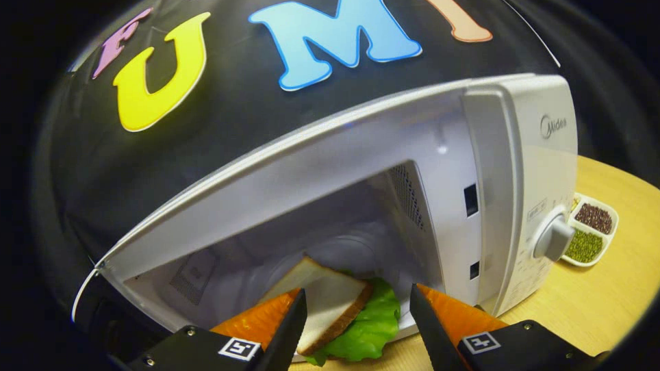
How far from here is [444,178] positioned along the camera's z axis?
0.108m

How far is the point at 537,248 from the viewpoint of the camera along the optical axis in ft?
0.308

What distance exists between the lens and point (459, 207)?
0.377ft

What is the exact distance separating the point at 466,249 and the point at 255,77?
1.547ft

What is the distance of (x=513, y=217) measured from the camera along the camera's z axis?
92 millimetres

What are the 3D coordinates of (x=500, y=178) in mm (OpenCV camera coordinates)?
(91, -6, 93)

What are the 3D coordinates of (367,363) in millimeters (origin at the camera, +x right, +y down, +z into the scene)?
(33, 215, 158)

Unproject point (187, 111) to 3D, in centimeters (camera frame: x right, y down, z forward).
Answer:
(-31.3, -18.6, 38.2)

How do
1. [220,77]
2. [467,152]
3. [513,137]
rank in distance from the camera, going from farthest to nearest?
[220,77] > [467,152] > [513,137]

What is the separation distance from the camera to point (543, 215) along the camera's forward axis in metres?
0.087

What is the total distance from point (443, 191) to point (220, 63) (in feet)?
1.642

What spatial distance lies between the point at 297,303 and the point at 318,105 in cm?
39.6

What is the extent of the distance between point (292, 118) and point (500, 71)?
22.94 inches

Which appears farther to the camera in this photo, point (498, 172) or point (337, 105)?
point (337, 105)

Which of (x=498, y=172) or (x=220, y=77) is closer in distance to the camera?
(x=498, y=172)

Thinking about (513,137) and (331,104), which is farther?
(331,104)

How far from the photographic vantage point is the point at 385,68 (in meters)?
0.403

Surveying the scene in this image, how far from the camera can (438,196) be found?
11.2cm

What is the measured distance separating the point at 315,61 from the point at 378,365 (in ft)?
1.840

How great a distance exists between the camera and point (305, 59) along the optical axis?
38.4 centimetres

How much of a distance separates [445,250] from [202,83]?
0.531 metres

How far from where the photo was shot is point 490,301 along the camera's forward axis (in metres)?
0.139

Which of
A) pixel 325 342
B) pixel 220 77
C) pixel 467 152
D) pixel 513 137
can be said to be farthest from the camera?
pixel 220 77
